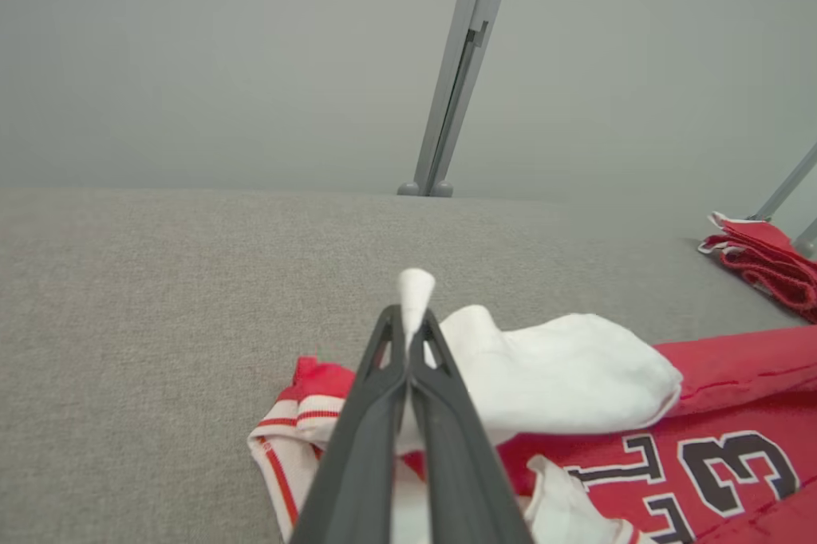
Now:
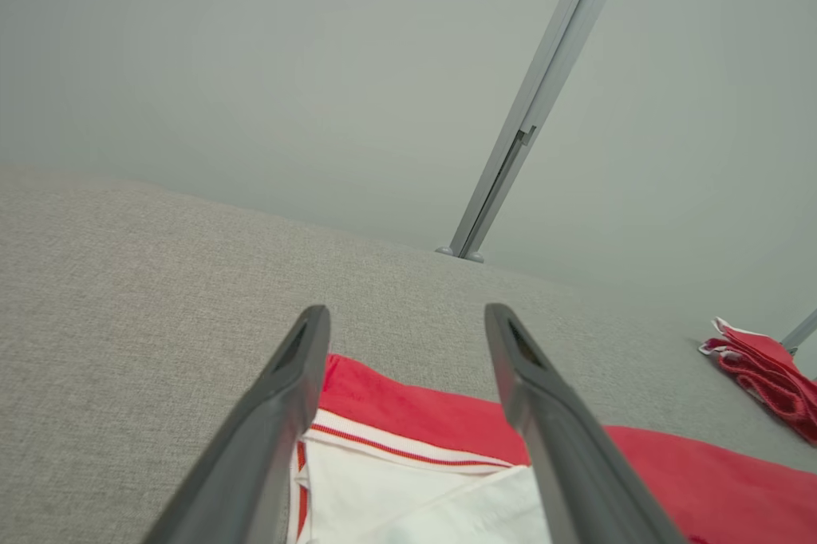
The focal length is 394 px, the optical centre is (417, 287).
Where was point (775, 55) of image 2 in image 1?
out of view
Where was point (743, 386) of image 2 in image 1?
[750, 281]
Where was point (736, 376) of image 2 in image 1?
[741, 272]
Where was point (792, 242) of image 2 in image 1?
[765, 109]
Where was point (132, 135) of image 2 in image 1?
[9, 122]
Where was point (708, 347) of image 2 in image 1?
[707, 245]
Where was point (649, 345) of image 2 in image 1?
[650, 258]
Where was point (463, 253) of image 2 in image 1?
[430, 185]
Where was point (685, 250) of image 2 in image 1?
[660, 138]
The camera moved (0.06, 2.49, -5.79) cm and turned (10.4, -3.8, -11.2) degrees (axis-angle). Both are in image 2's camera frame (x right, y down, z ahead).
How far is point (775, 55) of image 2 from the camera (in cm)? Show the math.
Same point in image 1: out of view, so can't triangulate
Depth: about 65.0 cm
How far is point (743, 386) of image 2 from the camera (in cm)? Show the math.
Same point in image 1: (750, 281)
Lens distortion: too large to triangulate
Depth: about 43.3 cm
